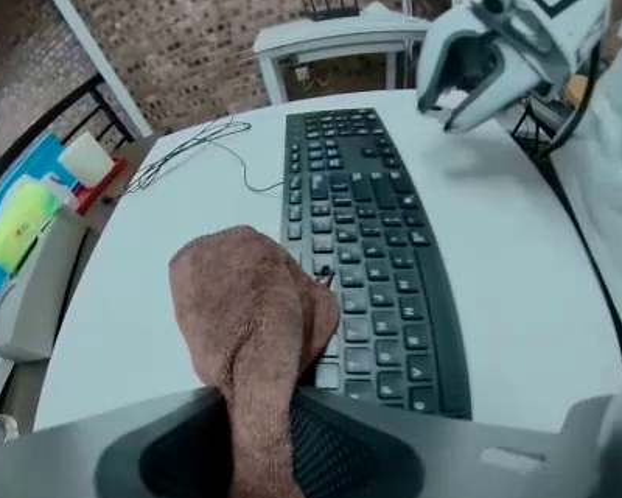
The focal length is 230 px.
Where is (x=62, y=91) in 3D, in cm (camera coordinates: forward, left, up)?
(112.4, 201.9, 150.0)

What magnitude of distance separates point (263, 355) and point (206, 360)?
2.6 centimetres

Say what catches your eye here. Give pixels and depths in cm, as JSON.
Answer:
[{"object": "brown cloth", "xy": [251, 319], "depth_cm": 9.3}]

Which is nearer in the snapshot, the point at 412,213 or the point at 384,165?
the point at 412,213

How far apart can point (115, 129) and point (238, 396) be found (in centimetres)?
259.2

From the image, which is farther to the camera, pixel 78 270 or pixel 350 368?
pixel 78 270

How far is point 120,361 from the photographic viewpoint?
0.155 metres

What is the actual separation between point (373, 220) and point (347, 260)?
0.045 metres

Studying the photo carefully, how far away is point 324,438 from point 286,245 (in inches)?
5.56

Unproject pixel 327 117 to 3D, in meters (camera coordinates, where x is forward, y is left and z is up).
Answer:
(0.298, -0.027, 0.173)

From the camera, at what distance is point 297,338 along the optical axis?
0.324 ft

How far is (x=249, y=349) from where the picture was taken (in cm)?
8.8

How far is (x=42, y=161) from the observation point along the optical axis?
299mm

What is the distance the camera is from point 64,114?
130.3 centimetres

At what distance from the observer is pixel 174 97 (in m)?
1.527

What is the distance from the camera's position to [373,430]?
0.055 meters

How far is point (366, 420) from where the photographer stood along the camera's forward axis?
2.40 inches
